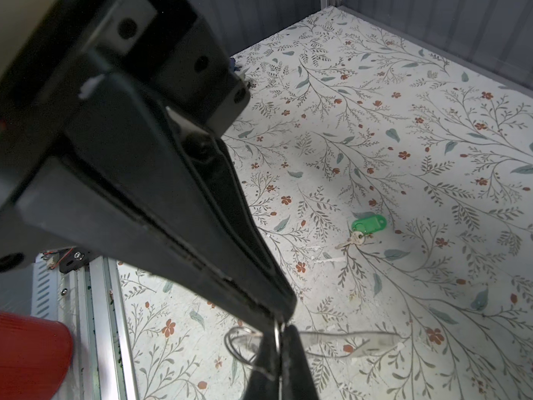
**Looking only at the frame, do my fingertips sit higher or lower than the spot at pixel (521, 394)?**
Higher.

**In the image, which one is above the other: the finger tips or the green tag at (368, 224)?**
The green tag at (368, 224).

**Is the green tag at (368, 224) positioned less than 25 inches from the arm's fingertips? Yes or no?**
Yes.

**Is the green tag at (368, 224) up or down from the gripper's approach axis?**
Down.

